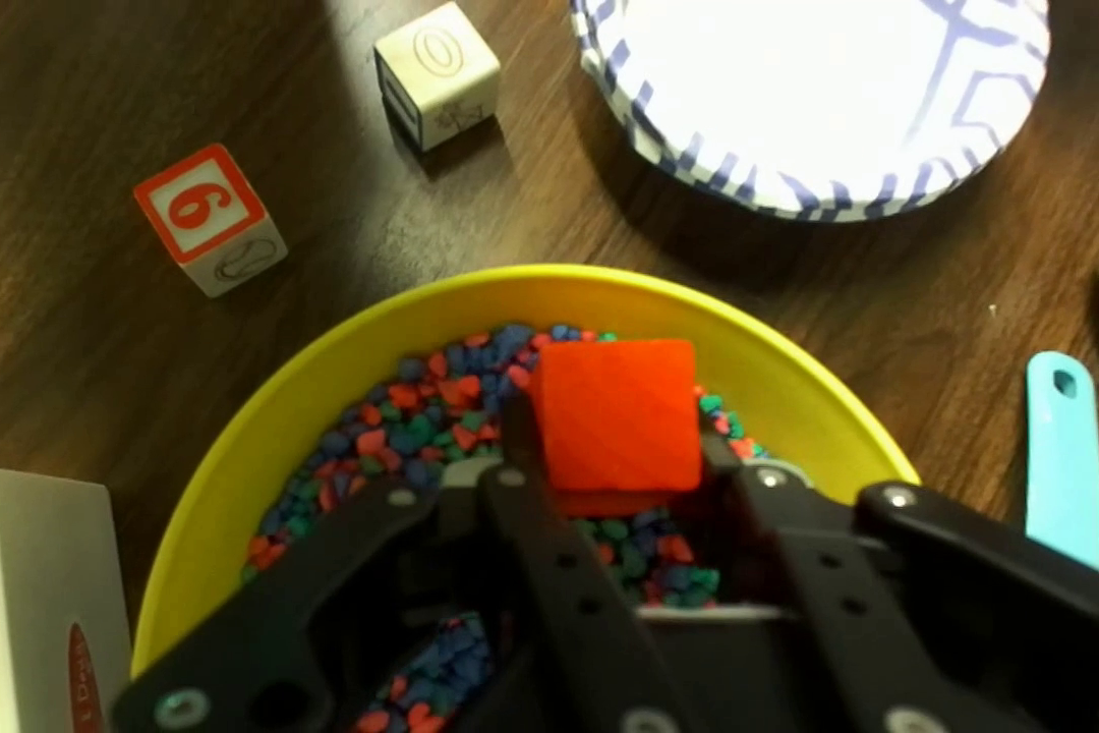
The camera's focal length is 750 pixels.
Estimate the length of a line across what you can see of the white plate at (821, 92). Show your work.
Actual size ~ 12.6 cm
Opposite edges: (613, 111), (1030, 111)
Size in the image = 1030 - 613 = 417 px
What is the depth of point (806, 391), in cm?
17.3
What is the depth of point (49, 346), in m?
0.242
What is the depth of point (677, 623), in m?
0.096
